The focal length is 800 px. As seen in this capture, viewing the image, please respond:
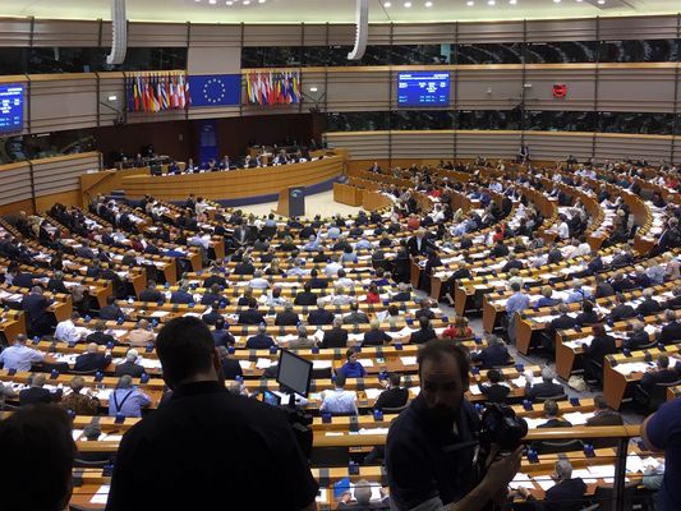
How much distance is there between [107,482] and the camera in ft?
21.3

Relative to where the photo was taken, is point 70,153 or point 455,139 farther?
point 455,139

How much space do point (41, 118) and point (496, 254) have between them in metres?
18.1

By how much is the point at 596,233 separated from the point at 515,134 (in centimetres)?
1698

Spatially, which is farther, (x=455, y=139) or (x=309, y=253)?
(x=455, y=139)

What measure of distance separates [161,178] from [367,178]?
9.13 metres

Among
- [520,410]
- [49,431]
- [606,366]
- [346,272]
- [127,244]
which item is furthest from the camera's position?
[127,244]

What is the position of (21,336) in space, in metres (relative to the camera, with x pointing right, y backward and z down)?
(-5.04, -12.55, 1.28)

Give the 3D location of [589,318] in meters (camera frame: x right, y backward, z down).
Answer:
(4.36, -14.01, 1.11)

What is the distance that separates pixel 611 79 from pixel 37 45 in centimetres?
2390

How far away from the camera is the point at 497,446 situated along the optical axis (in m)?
3.09

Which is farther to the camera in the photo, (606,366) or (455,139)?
(455,139)

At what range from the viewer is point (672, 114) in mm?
34683

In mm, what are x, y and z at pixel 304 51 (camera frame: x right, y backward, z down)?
(-1696, -37797, -9654)

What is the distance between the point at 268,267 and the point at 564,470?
1261 centimetres

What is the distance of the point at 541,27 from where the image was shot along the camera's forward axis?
119ft

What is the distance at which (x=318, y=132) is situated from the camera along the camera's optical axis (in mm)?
40022

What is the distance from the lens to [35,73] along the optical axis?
29119mm

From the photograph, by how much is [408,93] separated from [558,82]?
6.92 m

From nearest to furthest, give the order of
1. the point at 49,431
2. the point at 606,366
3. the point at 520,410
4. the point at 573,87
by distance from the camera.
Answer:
the point at 49,431, the point at 520,410, the point at 606,366, the point at 573,87

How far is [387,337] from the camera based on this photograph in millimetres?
13321

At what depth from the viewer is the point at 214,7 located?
32479 mm

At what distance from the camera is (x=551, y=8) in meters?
35.0
